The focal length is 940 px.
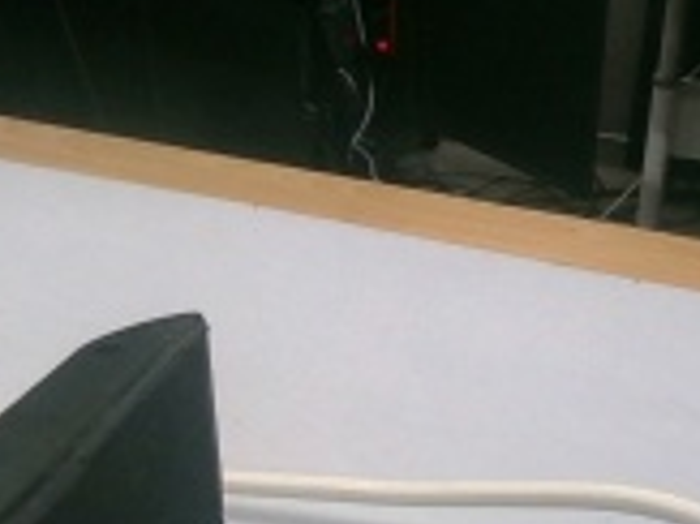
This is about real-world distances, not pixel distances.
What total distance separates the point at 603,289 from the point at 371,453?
154 millimetres

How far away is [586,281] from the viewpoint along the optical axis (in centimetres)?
42.3

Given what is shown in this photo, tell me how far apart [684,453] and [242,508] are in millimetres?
149

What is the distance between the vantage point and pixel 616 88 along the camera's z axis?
2.15 m

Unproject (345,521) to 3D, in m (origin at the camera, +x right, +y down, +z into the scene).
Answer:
(-0.001, 0.080, 0.286)

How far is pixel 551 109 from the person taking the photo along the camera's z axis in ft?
7.05

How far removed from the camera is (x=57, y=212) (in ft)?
1.64

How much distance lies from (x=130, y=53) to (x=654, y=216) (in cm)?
106.6

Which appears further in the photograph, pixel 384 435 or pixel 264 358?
pixel 264 358

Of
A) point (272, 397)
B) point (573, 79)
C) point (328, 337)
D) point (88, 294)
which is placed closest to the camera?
point (272, 397)

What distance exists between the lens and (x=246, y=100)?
5.866ft

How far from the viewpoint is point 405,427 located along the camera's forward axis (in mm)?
328

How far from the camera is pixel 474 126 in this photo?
2.33 meters

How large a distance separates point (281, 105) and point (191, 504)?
1.73 m

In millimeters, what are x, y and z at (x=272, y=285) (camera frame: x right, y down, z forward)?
(-33, 11, 427)

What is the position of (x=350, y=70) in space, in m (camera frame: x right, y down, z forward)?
(0.008, -0.437, 2.182)

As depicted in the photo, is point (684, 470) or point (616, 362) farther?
point (616, 362)

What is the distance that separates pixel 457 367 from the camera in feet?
1.19

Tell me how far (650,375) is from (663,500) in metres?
0.13

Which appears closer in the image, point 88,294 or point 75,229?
point 88,294

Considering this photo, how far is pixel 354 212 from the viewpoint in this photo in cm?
55.0

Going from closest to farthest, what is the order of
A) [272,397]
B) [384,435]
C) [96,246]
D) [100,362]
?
[100,362]
[384,435]
[272,397]
[96,246]

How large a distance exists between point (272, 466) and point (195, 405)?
229mm
